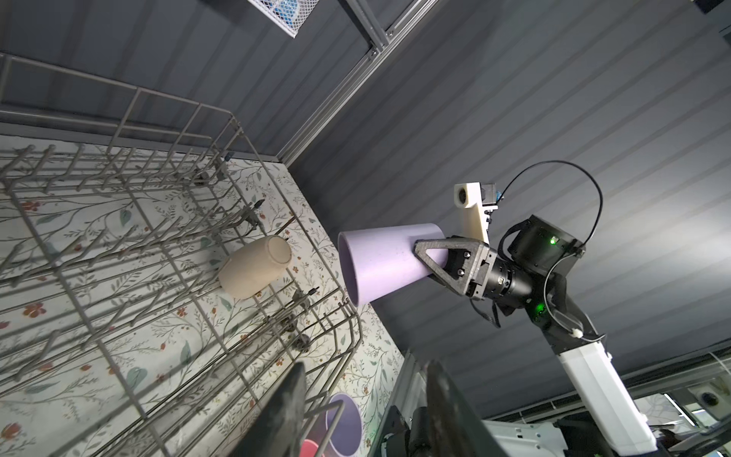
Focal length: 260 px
If this photo were flipped top to bottom, which half would the beige cup at (x=255, y=265) appear in, right or left?

Left

Which half of the picture would contain the beige cup at (x=255, y=265), left or right, after a flip that keeps the top and bottom edges where they are?

Right

Turn the image a quarter turn counterclockwise. Which of the beige cup at (x=255, y=265) or the smaller-looking lilac cup at (x=351, y=429) would then be further left?

The beige cup

